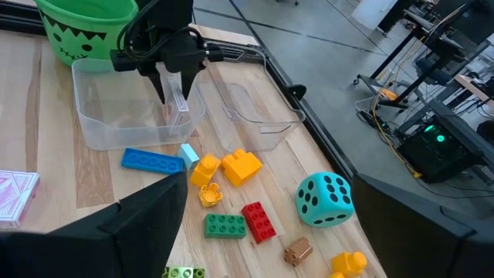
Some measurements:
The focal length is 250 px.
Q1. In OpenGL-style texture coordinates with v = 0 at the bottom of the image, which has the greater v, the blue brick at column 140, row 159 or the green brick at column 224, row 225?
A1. The blue brick.

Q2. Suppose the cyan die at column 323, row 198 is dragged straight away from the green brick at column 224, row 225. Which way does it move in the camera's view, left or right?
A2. Right.

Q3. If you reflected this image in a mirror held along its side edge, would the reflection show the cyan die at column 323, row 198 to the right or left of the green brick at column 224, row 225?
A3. Left.

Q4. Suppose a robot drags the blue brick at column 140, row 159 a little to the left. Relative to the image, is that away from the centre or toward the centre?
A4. Away from the centre.

